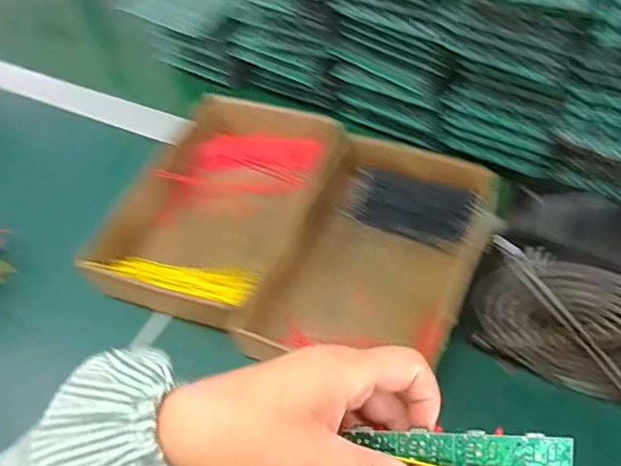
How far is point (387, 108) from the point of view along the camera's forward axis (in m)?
0.583

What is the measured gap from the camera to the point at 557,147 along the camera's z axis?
1.609 feet

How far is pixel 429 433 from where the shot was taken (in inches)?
9.44

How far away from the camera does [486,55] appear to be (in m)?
0.466

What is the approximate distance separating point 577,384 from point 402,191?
229mm

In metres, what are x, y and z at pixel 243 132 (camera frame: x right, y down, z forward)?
(-0.064, -0.101, 0.574)

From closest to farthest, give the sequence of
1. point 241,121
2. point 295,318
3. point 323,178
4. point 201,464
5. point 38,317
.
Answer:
1. point 201,464
2. point 295,318
3. point 323,178
4. point 241,121
5. point 38,317

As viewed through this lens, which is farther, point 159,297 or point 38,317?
point 38,317

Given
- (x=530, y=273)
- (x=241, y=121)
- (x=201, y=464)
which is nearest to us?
(x=201, y=464)

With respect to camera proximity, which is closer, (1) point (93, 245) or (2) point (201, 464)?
(2) point (201, 464)

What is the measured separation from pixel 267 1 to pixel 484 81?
8.95 inches

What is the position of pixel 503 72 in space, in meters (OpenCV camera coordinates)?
(0.170, -0.140, 0.467)

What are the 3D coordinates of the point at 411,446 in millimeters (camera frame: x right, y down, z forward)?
(47, 98, 242)

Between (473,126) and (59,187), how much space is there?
0.478 metres

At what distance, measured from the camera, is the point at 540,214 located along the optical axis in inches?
13.38

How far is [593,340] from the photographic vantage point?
13.03 inches

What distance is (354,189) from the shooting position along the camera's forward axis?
20.79 inches

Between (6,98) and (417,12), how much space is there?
0.470 metres

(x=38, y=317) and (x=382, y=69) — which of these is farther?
(x=38, y=317)

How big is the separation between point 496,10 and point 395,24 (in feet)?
0.339

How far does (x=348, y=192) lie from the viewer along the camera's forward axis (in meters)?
0.527

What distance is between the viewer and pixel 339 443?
0.227 metres

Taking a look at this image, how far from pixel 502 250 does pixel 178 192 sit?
336 mm
